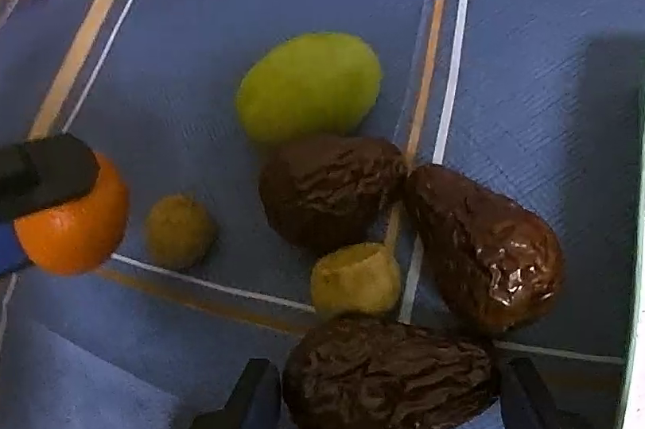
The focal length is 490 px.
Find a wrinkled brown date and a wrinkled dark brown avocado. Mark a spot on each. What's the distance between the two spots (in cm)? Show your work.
Wrinkled brown date: at (324, 188), depth ≈ 13.7 cm
Wrinkled dark brown avocado: at (369, 388), depth ≈ 10.8 cm
Difference in the image plane ≈ 5.1 cm
Depth difference = 13.7 - 10.8 = 2.9 cm
Straight-line distance = √(difference in the image plane² + depth difference²) = √(5.1² + 2.9²) = 5.9 cm
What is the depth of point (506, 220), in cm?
12.1
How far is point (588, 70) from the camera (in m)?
0.154
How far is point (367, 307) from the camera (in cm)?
13.2
